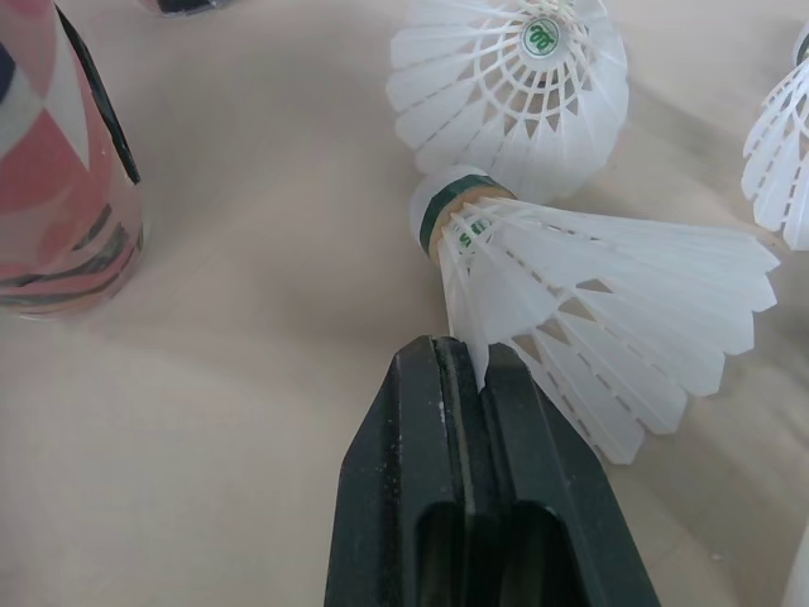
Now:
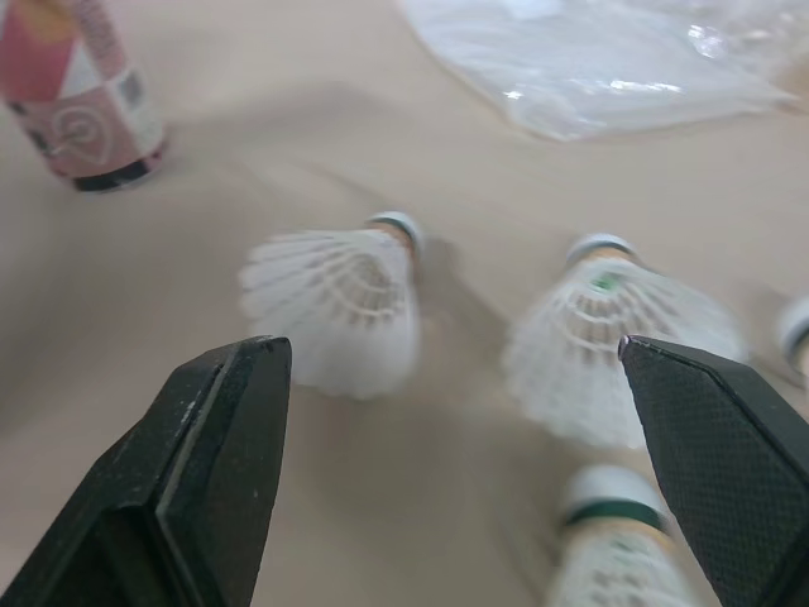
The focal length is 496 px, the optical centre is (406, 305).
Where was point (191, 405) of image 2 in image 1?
on the gripper
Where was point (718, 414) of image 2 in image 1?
on the gripper
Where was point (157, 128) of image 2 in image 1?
out of view
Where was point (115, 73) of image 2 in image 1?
out of view
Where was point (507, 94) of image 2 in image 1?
out of view
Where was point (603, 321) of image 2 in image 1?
out of view
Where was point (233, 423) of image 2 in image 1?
on the gripper
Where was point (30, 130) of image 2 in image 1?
out of view
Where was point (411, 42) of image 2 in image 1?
out of view
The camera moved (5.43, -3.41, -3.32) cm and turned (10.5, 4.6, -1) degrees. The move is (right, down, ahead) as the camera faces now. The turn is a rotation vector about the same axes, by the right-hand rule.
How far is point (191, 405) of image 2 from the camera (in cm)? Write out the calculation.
Same point in image 1: it moves with the camera, so can't triangulate
Depth by eye ≈ 6.6 cm
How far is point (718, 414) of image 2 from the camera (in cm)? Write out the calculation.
Same point in image 1: it moves with the camera, so can't triangulate
Depth by eye ≈ 7.1 cm
